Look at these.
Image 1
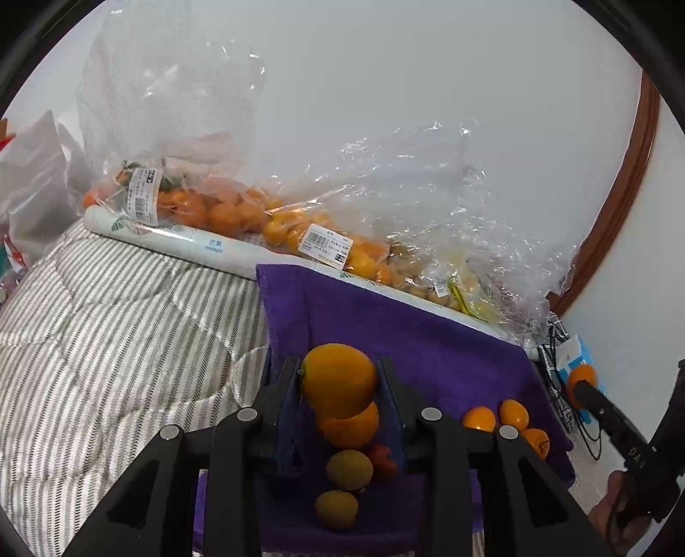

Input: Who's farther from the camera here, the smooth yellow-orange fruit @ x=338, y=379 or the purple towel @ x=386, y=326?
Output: the purple towel
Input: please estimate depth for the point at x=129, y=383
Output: 12.6 cm
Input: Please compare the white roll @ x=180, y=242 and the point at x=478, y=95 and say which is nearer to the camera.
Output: the white roll @ x=180, y=242
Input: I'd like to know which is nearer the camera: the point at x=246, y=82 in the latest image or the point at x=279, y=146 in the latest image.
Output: the point at x=246, y=82 in the latest image
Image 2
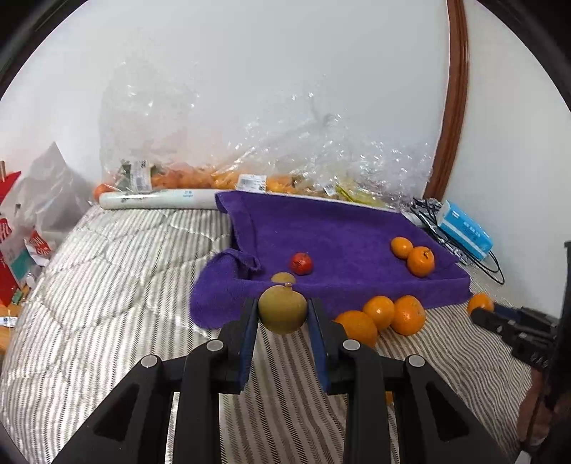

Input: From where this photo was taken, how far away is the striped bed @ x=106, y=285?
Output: 17.5 cm
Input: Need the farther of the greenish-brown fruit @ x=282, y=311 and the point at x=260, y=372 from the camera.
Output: the point at x=260, y=372
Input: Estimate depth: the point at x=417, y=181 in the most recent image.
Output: 63.2 cm
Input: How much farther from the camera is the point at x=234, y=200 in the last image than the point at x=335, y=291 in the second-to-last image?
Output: 6.4 cm
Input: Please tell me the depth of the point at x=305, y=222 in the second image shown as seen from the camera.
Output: 34.8 cm
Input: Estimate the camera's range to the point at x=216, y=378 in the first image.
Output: 16.2 cm
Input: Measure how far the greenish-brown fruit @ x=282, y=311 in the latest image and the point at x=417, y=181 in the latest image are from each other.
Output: 74.8 cm
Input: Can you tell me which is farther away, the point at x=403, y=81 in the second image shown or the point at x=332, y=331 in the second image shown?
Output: the point at x=403, y=81 in the second image shown
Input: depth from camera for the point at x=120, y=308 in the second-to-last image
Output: 15.9 cm
